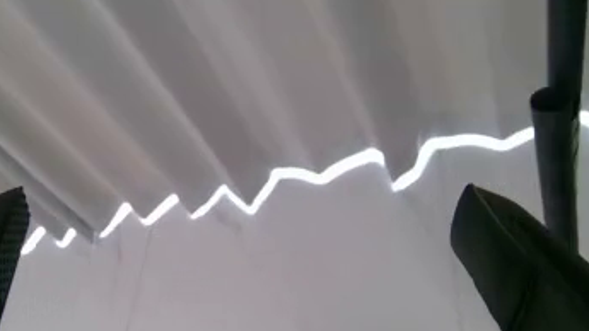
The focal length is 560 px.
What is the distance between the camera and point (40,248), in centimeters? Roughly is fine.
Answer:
157 cm
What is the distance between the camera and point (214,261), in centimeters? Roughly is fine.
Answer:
132 cm
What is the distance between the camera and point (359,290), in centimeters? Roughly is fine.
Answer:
115 cm
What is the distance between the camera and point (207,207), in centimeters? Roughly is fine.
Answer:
145 cm
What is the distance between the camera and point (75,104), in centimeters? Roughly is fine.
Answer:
115 cm
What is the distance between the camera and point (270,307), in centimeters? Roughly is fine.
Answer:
118 cm
